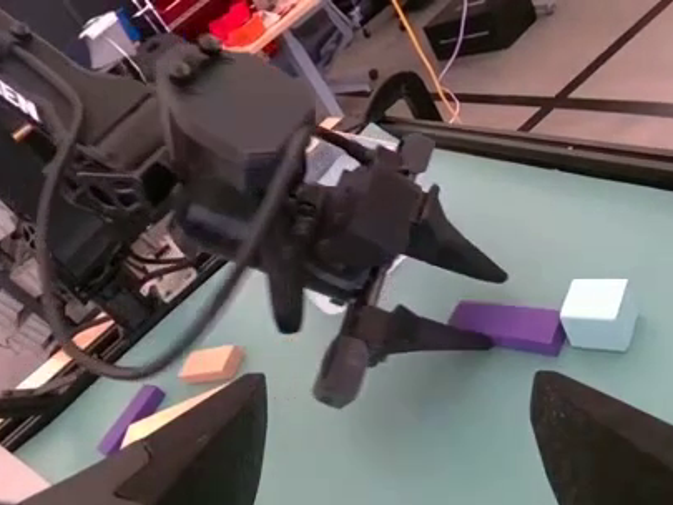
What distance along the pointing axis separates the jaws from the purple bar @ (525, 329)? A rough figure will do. 20 cm
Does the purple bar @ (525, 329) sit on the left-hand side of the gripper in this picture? Nope
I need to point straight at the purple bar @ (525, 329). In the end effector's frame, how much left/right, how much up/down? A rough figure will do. Right 10 cm / down 7 cm
